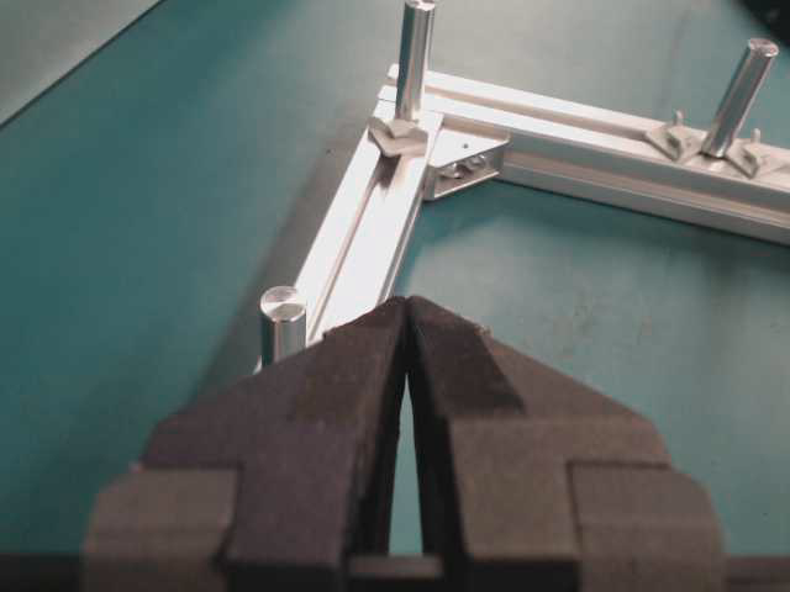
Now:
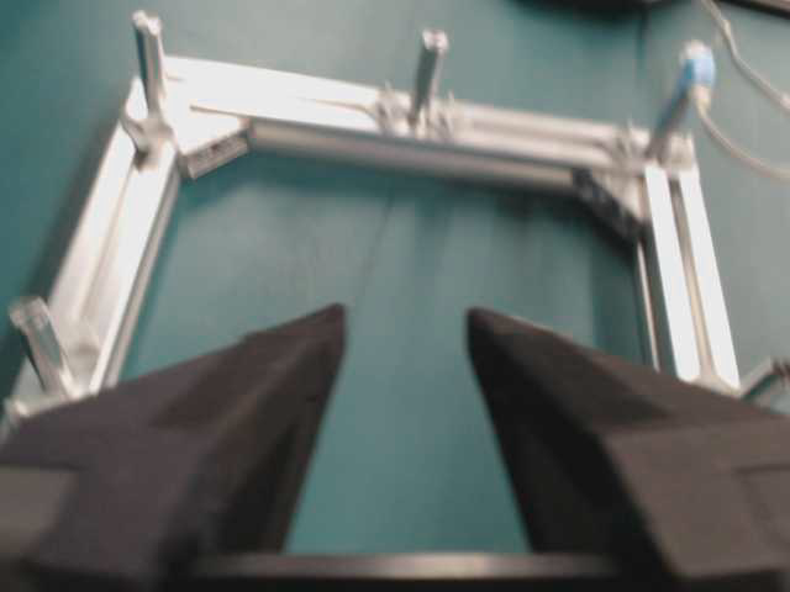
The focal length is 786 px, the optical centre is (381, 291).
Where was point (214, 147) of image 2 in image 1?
[462, 169]
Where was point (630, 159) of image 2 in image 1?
out of view
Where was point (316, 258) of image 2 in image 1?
[585, 307]
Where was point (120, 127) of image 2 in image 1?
[366, 134]
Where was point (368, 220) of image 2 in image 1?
[647, 269]
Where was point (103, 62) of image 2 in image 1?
[339, 76]
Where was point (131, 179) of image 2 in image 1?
[374, 190]
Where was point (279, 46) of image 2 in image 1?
[532, 75]
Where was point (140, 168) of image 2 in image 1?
[385, 178]
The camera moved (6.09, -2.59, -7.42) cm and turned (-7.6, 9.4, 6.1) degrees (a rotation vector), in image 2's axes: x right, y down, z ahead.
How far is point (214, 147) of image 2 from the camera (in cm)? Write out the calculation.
Same point in image 1: (462, 169)
Lens distortion: small
With the camera's turn undone = (462, 169) rotated by (7.6, -9.4, -6.1) degrees = (314, 58)
Parallax in x = 314 - 214 = 100 px
Pixels from centre = 314 - 381 = -67 px
Depth = (focal length · move right - pixels from centre · move ahead) / parallax = (786 · 6.09 - (-67) · (-7.42)) / 100 = (4786.74 - 497.14) / 100 = 4289.6 / 100 = 42.9 cm
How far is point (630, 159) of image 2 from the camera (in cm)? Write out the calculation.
Same point in image 1: out of view, so can't triangulate
Depth ≈ 43.6 cm
